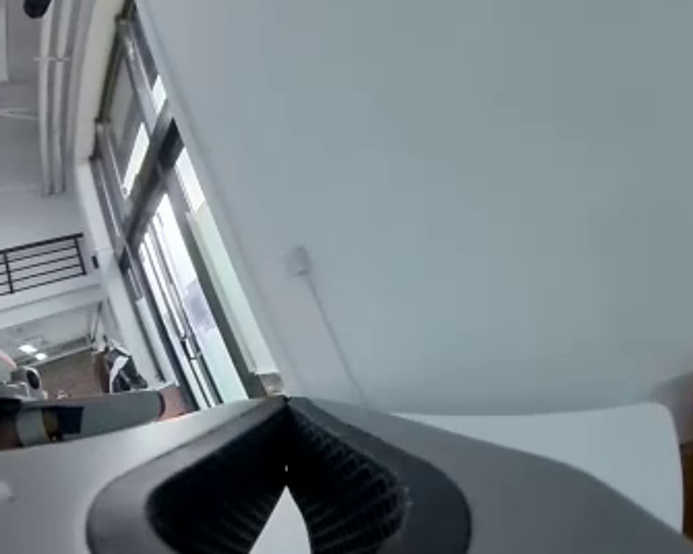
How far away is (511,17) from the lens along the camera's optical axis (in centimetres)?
45.1

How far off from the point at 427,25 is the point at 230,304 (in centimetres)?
184.6

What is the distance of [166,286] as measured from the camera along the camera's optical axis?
8.085 feet

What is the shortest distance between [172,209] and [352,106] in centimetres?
172.6

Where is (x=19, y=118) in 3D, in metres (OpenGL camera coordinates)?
(-4.174, 1.976, -2.385)

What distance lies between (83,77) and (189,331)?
2876 mm

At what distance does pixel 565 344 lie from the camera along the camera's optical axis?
22.99 inches

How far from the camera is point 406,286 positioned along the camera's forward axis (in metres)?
0.782

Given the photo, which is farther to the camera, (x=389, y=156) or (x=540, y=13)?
(x=389, y=156)

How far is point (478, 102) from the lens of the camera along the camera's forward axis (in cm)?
55.0

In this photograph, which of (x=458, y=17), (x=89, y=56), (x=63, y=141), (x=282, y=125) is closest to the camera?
(x=458, y=17)

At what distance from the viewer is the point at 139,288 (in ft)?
9.919

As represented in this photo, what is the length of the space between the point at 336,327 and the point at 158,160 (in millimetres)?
1839

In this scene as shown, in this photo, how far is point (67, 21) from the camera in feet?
5.204

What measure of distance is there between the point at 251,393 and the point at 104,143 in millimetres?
3401

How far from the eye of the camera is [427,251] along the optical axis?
2.361 feet

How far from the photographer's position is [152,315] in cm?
291.9

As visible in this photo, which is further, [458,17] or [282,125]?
[282,125]

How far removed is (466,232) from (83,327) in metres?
5.115

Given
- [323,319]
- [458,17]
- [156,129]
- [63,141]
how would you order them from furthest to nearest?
[63,141] → [156,129] → [323,319] → [458,17]

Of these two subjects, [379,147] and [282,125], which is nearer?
[379,147]

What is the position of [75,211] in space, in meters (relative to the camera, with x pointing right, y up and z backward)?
(-4.071, 0.909, -3.591)

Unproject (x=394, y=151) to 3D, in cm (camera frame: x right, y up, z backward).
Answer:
(11.5, 28.5, -69.1)
